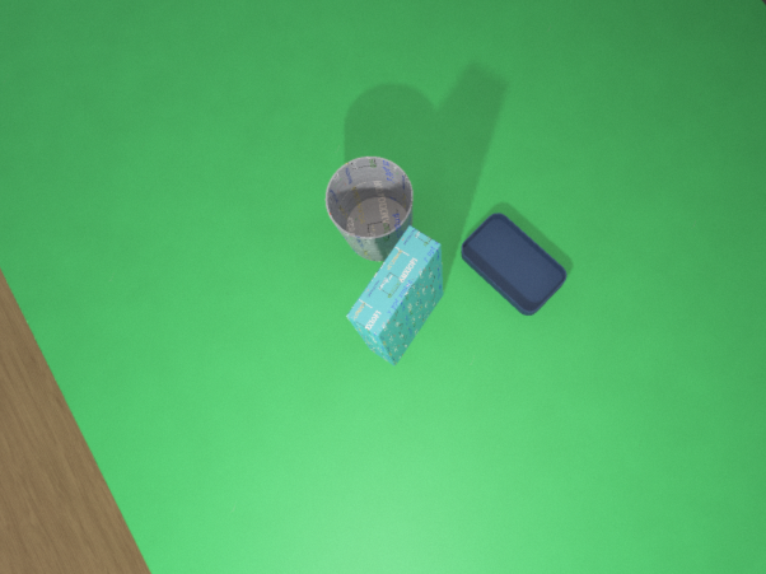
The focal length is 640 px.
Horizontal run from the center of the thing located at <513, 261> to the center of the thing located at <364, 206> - 180 millimetres
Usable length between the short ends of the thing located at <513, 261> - 124 millimetres
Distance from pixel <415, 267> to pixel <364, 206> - 246 millimetres
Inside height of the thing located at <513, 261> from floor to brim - 17 millimetres
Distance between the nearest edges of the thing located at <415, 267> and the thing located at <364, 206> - 36 millimetres
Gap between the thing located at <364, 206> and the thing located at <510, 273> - 66 millimetres
